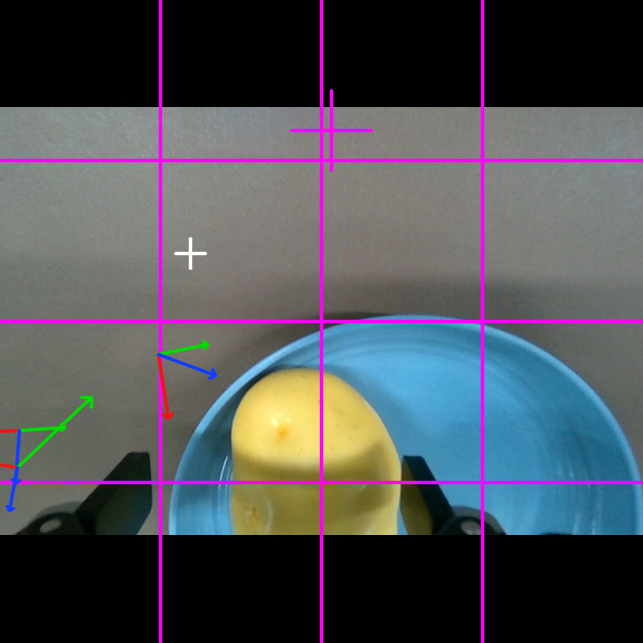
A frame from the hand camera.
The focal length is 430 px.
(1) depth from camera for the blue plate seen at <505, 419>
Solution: ~7.5 inches
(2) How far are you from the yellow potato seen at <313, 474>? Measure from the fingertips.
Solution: ~0.8 inches
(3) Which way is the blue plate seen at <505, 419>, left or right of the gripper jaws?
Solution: Right
